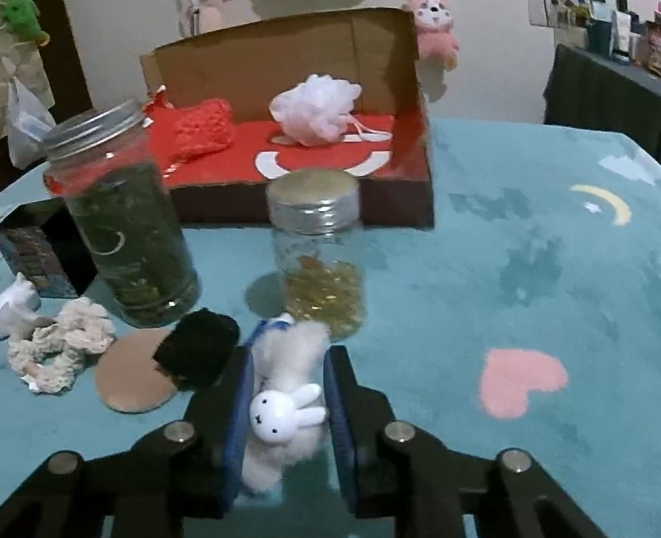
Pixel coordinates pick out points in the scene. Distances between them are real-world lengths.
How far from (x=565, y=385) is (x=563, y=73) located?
45.98 inches

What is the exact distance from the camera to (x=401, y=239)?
0.26 meters

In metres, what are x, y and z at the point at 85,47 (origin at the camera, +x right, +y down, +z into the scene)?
(-1.003, -0.937, 1.209)

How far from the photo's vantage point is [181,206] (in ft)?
0.94

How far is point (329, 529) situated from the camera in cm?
12.2

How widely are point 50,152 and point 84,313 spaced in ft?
0.30

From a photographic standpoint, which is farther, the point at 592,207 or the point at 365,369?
the point at 592,207

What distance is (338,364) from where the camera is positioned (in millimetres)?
111

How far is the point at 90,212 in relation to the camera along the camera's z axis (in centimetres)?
16.7

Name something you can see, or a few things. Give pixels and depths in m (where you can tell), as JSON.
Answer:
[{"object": "small white plush", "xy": [12, 311], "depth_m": 0.185}, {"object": "white mesh pouf", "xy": [316, 108]}, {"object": "dark small box", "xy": [37, 257], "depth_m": 0.221}, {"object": "white fluffy bunny plush", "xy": [286, 410], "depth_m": 0.108}, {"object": "red knitted pouch", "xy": [200, 129], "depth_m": 0.392}, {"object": "cream scrunchie", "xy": [63, 346], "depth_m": 0.179}]

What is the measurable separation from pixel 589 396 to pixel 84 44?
1.84m

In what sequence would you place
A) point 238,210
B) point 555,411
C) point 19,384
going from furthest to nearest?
1. point 238,210
2. point 19,384
3. point 555,411

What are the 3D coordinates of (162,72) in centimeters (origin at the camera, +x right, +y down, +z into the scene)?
(-23.1, -28.0, 46.6)

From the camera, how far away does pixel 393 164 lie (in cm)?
34.1

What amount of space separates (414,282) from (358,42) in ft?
1.08

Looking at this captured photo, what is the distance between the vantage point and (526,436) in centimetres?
14.1

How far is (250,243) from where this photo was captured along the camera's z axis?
27.5cm

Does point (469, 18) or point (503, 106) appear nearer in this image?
point (469, 18)
